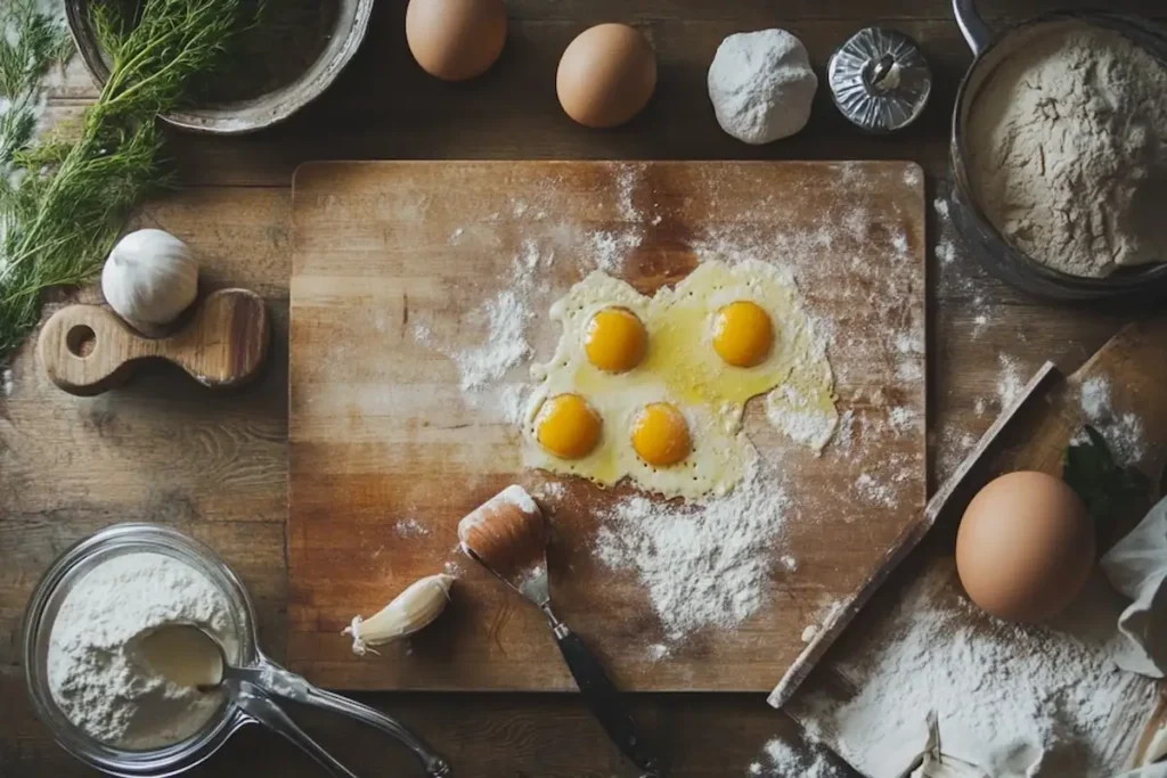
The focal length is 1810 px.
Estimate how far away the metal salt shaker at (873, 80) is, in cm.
94.1
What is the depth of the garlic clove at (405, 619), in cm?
92.5
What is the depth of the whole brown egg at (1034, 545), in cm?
87.9
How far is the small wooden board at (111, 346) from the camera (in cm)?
94.1
